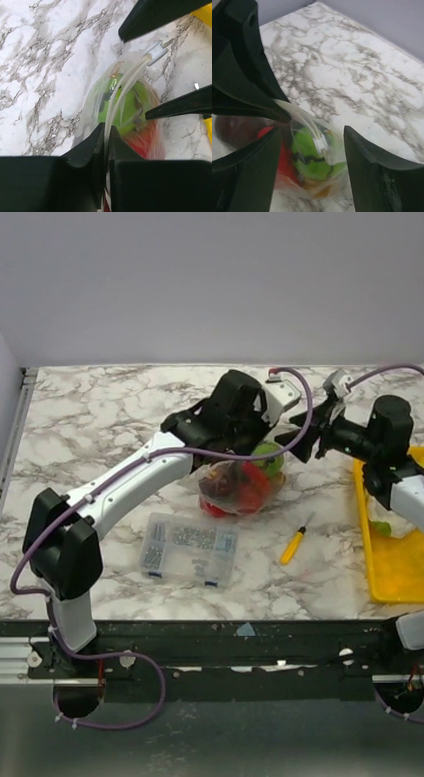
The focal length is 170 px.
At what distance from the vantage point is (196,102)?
0.079m

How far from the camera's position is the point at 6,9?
401 millimetres

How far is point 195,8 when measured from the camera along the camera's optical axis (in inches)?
4.20

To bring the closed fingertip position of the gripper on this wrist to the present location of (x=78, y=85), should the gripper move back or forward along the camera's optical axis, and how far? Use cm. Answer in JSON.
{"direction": "forward", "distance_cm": 21.2}

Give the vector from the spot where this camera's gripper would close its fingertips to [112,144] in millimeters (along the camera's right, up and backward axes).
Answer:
(3, -1, 52)

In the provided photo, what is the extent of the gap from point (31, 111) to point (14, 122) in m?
0.048

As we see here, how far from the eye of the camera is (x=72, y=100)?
1.187 ft

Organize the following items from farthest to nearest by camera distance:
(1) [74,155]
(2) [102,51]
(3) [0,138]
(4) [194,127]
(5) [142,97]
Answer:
(3) [0,138]
(2) [102,51]
(4) [194,127]
(5) [142,97]
(1) [74,155]

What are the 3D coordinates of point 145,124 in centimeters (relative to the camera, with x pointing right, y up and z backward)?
(4.8, -2.2, -20.5)

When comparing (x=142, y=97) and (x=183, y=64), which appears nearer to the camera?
(x=142, y=97)

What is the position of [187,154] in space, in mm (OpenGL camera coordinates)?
(154, -92, -317)

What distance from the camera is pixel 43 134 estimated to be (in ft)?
1.210

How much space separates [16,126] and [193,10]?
385mm

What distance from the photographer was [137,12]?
0.099 metres

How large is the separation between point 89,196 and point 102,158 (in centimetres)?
1.9

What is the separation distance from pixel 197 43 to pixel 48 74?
1.010 ft

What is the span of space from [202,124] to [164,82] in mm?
106

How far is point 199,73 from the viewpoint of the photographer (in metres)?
0.321

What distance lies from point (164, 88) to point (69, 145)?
0.732 ft

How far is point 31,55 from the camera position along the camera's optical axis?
0.384m

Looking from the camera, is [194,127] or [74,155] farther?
[194,127]

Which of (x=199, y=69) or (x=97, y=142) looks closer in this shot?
(x=97, y=142)

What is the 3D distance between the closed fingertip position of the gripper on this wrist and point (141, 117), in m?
0.067

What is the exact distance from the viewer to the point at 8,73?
15.40 inches

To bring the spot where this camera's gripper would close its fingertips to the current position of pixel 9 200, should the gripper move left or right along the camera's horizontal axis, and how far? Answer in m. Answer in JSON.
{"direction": "left", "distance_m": 0.017}

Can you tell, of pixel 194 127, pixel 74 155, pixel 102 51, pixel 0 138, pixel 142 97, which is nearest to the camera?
pixel 74 155

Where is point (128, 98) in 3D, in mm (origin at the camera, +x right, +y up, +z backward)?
(25, 9, -191)
